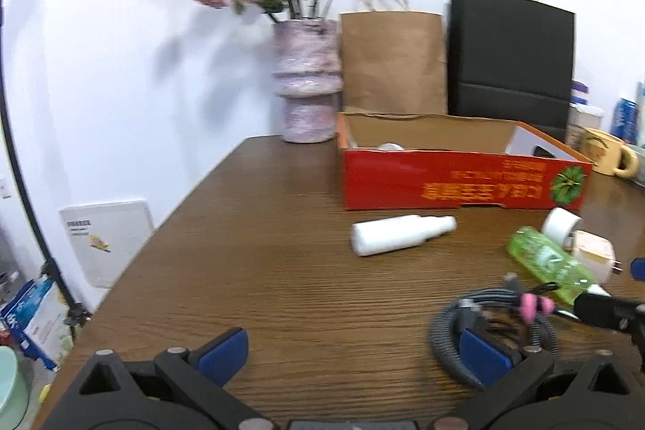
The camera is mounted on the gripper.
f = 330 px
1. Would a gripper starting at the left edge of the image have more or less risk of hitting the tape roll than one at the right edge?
less
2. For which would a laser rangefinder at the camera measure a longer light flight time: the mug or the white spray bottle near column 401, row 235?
the mug
